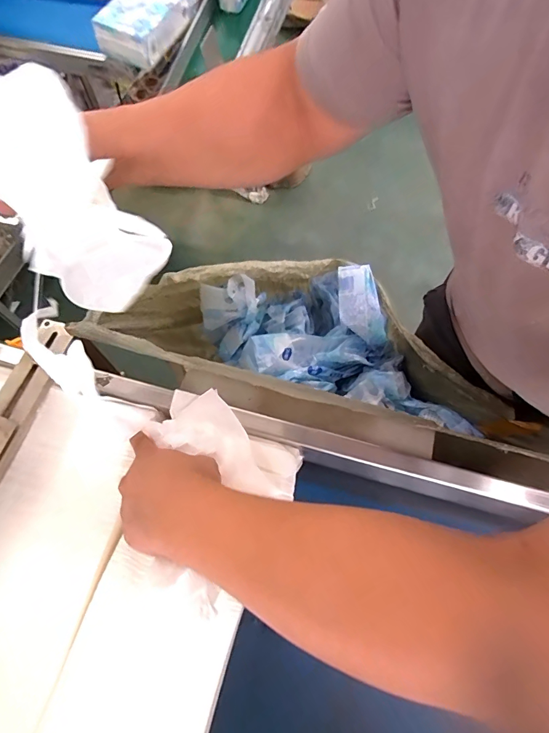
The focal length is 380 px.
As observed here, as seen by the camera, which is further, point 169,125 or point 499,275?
point 169,125

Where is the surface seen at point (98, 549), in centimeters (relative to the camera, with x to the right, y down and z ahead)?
(-20.0, 20.7, 43.3)

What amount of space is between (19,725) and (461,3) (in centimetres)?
67.2

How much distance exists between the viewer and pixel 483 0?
207 millimetres

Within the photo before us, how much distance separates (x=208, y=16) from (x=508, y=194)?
179.0 centimetres

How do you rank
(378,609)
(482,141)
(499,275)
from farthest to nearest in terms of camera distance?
(499,275), (482,141), (378,609)

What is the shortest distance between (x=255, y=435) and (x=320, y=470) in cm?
13.1

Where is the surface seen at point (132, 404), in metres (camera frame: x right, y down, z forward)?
(-0.178, 0.048, 0.478)

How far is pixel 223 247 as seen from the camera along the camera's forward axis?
184.7 cm

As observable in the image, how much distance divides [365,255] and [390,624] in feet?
6.403

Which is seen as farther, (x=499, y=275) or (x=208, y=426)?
(x=208, y=426)

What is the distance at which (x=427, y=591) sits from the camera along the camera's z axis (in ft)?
0.638

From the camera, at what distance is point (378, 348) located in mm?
723

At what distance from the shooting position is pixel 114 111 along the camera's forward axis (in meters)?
0.352

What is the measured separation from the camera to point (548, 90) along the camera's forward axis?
192 millimetres

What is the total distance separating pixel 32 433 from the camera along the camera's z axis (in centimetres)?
48.7

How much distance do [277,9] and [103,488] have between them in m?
1.917

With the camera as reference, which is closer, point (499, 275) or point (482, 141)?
point (482, 141)

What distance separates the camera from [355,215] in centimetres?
193.1

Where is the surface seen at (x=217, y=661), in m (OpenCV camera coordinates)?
(-0.059, 0.306, 0.397)

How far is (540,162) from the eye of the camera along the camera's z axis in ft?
0.682

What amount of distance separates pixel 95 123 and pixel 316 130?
8.24 inches

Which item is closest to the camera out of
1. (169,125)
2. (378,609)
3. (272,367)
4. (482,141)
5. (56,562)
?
(378,609)
